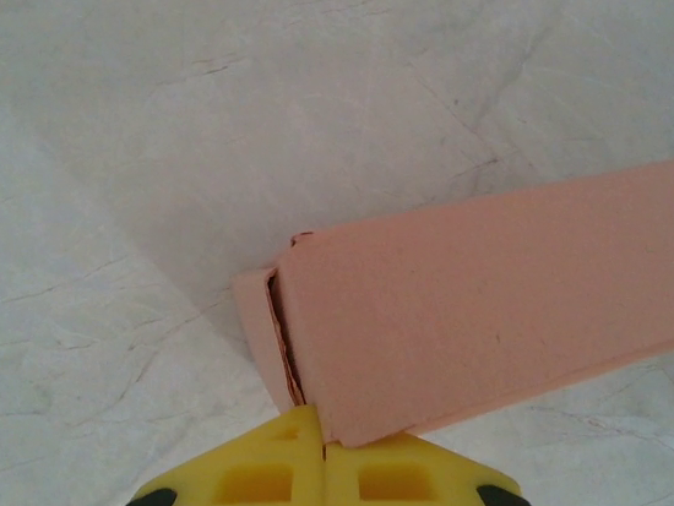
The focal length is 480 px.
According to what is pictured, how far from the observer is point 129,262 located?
17.6cm

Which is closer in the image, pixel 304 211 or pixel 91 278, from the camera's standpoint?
pixel 91 278

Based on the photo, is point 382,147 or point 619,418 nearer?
point 382,147

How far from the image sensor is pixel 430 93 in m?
0.209

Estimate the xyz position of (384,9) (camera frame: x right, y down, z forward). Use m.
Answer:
(0.020, -0.102, 0.202)

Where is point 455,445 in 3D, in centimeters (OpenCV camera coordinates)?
(5.3, 8.7, 21.8)

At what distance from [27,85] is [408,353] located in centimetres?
16.5

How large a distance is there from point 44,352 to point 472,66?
20.9 centimetres

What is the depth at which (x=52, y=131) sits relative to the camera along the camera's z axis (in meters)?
0.167

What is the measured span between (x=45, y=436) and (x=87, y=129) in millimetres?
113

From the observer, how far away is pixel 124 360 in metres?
0.177

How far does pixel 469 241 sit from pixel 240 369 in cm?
12.5

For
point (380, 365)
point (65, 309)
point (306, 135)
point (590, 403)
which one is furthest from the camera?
point (590, 403)

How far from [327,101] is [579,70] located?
0.127 meters

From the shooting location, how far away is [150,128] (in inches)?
6.96

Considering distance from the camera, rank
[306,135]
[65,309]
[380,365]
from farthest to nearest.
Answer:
[306,135] > [65,309] > [380,365]

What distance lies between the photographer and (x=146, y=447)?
0.180 meters

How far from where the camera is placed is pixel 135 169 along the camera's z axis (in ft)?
0.577

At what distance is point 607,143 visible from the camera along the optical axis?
23.8cm

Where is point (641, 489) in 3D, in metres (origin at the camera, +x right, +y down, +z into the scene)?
(0.156, 0.121, 0.250)

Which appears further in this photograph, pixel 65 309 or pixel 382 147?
pixel 382 147

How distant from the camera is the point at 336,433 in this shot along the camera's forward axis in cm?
7.6

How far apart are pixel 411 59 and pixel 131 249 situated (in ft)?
0.455
